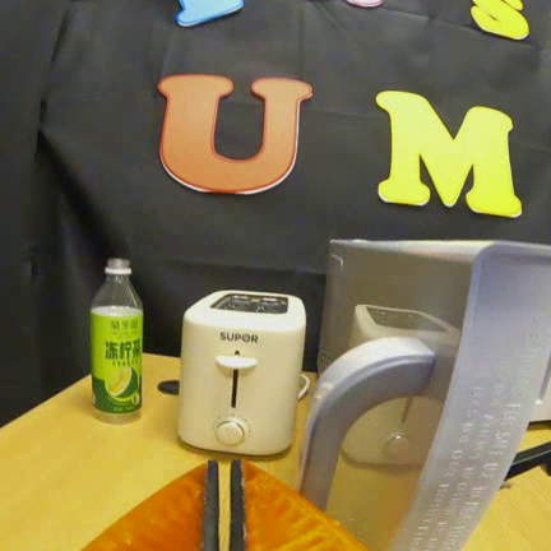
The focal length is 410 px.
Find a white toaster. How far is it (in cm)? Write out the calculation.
Location: (241, 325)
Edges: (181, 366), (300, 377)
Size in the image = √((300 - 181)² + (377 - 366)²) = 120 px
Real size ≈ 11.0 cm
Depth = focal length · real size / size in the image = 410 · 11.0 / 120 = 37.6 cm
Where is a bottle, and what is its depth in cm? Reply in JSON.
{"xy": [117, 309], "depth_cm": 39.9}
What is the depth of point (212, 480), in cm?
12.6
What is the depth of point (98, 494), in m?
0.283
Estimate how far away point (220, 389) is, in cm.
36.0
